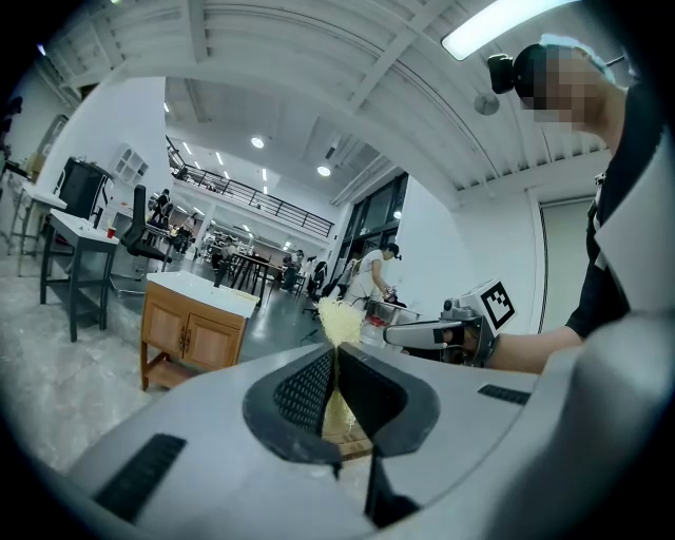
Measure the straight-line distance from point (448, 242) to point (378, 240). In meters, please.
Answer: roughly 2.377 m
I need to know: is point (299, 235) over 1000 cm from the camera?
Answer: nope
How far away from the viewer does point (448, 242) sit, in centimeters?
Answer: roughly 206.7 cm
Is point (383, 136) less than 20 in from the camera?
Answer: nope
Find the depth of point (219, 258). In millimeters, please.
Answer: roughly 4098 mm
